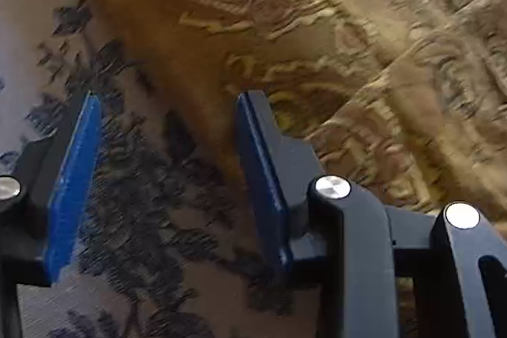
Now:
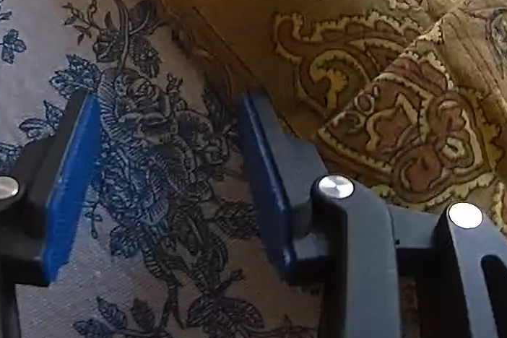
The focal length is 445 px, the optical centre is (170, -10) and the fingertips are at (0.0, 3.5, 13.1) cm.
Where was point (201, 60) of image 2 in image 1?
[161, 99]
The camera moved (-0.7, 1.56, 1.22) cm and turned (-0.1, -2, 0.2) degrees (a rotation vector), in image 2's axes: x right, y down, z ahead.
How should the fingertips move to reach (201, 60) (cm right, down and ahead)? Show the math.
Same point in image 1: (161, 99)
Lens distortion: small
With the camera's turn undone = (161, 99) rotated by (0.1, 2, -0.2) degrees = (177, 98)
Parallax in y = 98 - 60 = 38 px
Pixels from centre = 98 - (-10) = 108 px
Depth = (focal length * move down - pixels from centre * move ahead) / parallax = (445 * 1.56 - 108 * 1.22) / 38 = (694.2 - 131.76) / 38 = 562.44 / 38 = 14.8 cm
Right of the camera = (x - centre x) * depth / focal length = (201 - 170) * 14.8 / 445 = 1.0 cm
Down from the camera = (y - centre y) * depth / focal length = (60 - (-10)) * 14.8 / 445 = 2.3 cm
From the fingertips = (right, down, depth) - fingertips = (1.0, 2.3, 14.8) - (0.0, 3.5, 13.1) = (1.0, -1.2, 1.7) cm
Would closing now pinch that exact spot? no
